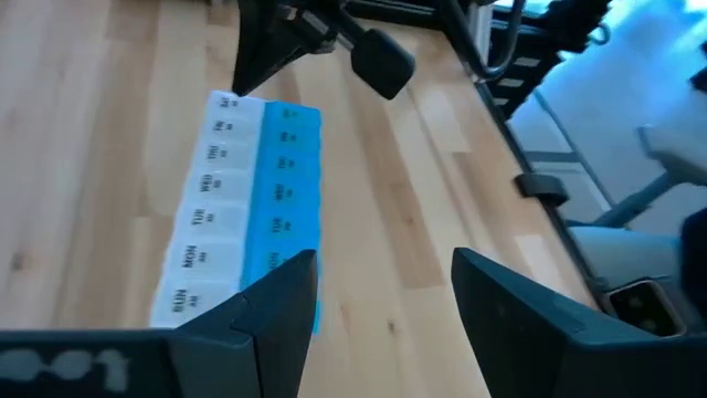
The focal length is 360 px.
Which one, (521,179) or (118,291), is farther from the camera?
(521,179)

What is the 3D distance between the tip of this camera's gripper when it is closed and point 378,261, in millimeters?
175

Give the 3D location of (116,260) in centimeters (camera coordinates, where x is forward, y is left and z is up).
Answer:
(22.7, 15.4, -3.7)

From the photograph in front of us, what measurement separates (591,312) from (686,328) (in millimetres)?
287

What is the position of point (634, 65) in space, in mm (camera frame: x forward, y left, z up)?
(2060, -1623, 798)

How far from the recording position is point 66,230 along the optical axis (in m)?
0.229

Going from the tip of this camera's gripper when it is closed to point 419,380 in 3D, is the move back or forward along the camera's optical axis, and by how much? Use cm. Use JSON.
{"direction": "forward", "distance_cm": 13.0}

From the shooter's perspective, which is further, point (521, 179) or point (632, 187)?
point (632, 187)

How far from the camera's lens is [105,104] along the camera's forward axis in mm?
291

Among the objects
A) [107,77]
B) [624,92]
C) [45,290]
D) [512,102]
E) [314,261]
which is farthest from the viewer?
[624,92]

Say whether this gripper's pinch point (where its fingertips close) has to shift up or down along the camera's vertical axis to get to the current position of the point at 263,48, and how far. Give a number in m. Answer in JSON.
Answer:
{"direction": "up", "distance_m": 0.128}

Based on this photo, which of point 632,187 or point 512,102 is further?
point 632,187

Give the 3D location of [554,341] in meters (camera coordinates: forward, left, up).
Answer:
(0.061, -0.034, -0.024)

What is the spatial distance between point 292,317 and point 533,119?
1738 mm

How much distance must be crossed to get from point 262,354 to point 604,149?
1910 mm

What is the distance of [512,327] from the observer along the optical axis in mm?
73

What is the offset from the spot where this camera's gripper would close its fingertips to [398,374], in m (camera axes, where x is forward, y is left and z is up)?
(0.129, -0.018, -0.096)

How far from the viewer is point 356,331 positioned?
0.810 ft

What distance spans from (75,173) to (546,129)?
1696 mm

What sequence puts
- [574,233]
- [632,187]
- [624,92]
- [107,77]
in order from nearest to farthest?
[107,77], [574,233], [632,187], [624,92]

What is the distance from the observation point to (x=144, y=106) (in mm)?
301

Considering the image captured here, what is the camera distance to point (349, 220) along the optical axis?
0.971 feet

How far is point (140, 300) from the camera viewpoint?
0.219 metres

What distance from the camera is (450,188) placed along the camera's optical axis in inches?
13.82

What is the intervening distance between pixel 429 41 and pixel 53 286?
496mm

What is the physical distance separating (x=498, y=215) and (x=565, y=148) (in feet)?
4.636

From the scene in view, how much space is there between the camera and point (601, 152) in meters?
1.564
